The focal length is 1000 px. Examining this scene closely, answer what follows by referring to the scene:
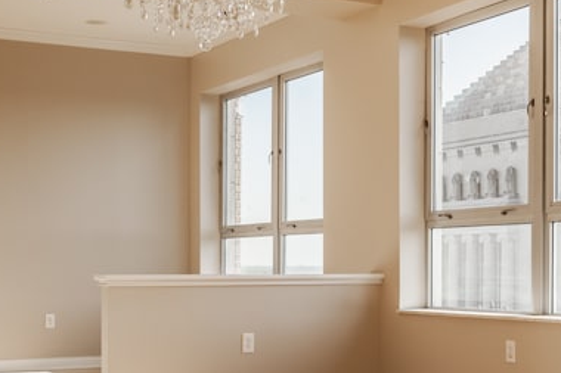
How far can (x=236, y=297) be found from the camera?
5.81m

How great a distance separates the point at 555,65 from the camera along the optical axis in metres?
5.14

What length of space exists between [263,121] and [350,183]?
1791 mm

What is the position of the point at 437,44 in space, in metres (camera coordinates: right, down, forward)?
(0.95, -0.86, 6.08)

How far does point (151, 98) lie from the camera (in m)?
8.67

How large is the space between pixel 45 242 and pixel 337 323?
3061mm

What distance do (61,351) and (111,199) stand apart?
1.33 meters

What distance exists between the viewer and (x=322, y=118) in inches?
281

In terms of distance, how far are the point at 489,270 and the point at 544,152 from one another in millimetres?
783

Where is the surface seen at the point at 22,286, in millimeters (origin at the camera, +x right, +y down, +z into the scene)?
(-2073, 808, 7980)

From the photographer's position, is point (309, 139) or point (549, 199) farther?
point (309, 139)

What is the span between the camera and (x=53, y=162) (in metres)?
8.20

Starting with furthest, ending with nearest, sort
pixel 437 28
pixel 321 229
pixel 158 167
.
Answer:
pixel 158 167, pixel 321 229, pixel 437 28

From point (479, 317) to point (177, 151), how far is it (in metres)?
4.04

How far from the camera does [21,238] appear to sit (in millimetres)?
8024

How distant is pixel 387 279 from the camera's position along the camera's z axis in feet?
20.1

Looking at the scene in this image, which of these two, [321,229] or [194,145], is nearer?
[321,229]

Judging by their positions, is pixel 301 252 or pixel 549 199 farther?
pixel 301 252

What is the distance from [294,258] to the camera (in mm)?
7605

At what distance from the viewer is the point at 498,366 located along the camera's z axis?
526 centimetres

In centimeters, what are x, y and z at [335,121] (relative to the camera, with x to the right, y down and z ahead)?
(37, -43, 665)

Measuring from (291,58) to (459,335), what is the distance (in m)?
2.63

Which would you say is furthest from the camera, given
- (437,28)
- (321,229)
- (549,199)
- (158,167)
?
(158,167)
